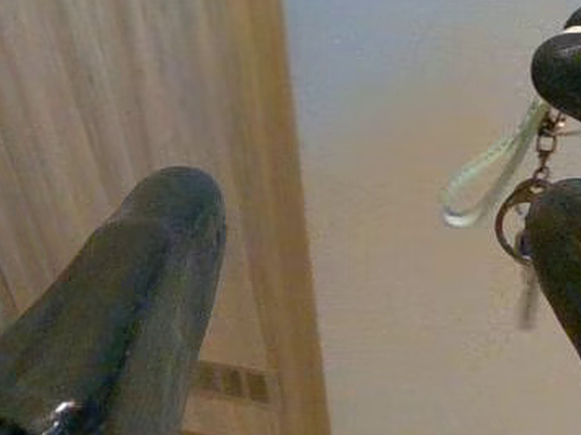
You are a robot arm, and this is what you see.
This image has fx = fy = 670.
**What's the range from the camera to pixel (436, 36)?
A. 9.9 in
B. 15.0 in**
B

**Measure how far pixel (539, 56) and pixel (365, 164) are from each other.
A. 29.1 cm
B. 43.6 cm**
A

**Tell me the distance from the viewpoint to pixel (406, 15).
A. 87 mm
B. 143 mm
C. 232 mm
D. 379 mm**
D

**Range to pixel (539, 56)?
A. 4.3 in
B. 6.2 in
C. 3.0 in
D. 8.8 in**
B

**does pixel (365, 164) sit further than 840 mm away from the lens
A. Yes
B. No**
B

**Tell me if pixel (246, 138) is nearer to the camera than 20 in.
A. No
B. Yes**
A

